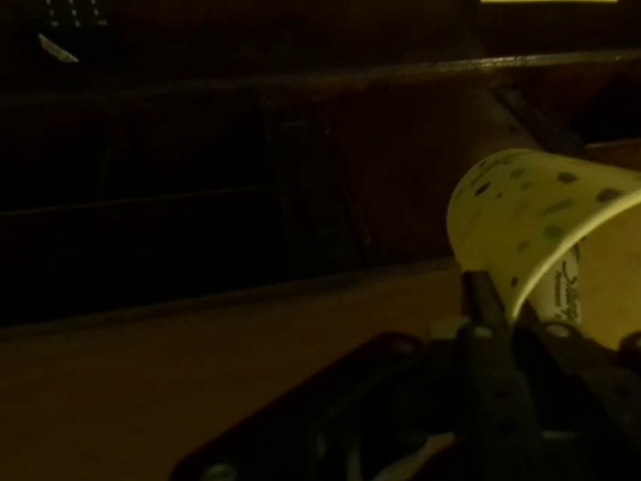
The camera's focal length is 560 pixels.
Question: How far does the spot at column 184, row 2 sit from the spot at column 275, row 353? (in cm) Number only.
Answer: 28.5

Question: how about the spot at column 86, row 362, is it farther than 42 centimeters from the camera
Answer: no

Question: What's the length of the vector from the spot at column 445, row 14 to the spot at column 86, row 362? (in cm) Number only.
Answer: 38.9

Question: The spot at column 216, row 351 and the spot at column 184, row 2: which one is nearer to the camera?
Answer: spot at column 216, row 351

